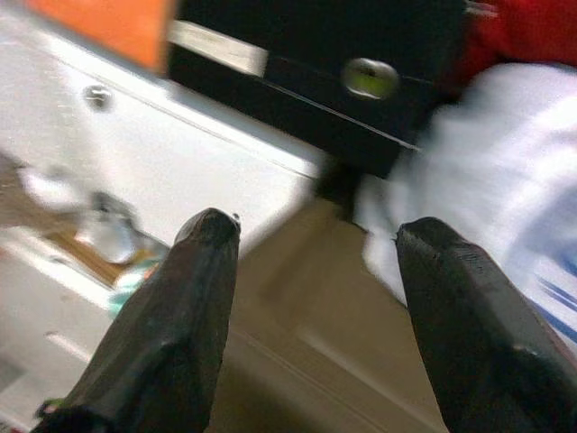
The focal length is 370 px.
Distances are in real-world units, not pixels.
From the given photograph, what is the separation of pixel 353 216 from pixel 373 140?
89mm

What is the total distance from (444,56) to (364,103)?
0.057 metres

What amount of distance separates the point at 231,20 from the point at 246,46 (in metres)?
0.020

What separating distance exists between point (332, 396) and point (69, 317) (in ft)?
1.539

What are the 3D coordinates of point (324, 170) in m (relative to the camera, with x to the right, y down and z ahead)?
(0.030, -0.035, 0.302)

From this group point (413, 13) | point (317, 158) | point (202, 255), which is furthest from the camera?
point (317, 158)

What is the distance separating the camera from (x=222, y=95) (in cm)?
29.4

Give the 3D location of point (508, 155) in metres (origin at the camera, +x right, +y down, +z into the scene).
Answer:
(0.146, -0.038, 0.243)

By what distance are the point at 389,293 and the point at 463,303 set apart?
0.726ft

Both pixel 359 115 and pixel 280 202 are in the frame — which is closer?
pixel 359 115

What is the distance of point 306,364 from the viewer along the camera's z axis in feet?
0.612

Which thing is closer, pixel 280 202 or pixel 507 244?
pixel 507 244

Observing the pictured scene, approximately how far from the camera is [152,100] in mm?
323

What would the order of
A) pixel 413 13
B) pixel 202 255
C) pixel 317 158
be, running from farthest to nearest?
pixel 317 158 > pixel 413 13 > pixel 202 255

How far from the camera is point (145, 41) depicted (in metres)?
0.296

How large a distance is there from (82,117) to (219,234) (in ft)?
1.148

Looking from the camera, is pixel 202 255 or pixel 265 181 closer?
pixel 202 255

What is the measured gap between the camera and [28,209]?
45.5cm

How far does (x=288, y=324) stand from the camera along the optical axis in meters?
0.203

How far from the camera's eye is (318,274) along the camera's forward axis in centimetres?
25.2

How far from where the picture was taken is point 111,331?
6.0 cm

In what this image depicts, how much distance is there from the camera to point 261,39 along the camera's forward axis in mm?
262

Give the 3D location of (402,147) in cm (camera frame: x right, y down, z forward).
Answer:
(8.1, -4.7, 26.0)
